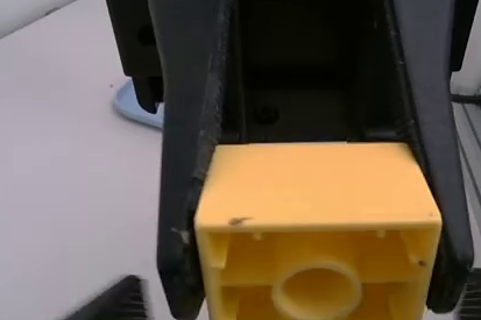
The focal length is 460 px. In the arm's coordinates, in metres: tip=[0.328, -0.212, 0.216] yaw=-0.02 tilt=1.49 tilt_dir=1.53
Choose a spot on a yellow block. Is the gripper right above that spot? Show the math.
Yellow block: pixel (318, 186)
Spot straight below the gripper: (304, 297)
Offset right in the picture ≈ -0.008 m (measured parallel to the ground, though from here the point appears right of the landing spot)
Offset up in the picture ≈ -0.011 m (measured parallel to the ground, though from here the point appears above the landing spot)
Picture right, in the arm's axes = (cos(yaw), sin(yaw)) = (cos(-0.02), sin(-0.02)) = (1.000, -0.020)
Picture up, in the arm's axes = (-sin(yaw), cos(yaw)) = (0.020, 1.000)
Move = offset right × picture right + offset up × picture up = -0.008 × (1.000, -0.020) + (-0.011) × (0.020, 1.000) = (-0.008, -0.011) m
Target = tip + move = (0.328, -0.212) + (-0.008, -0.011) = (0.320, -0.223) m
Distance to move = √((-0.008)² + (-0.011)²) = 0.014 m
Lined up (within 0.02 m)? 0.014 < 0.02, so yes
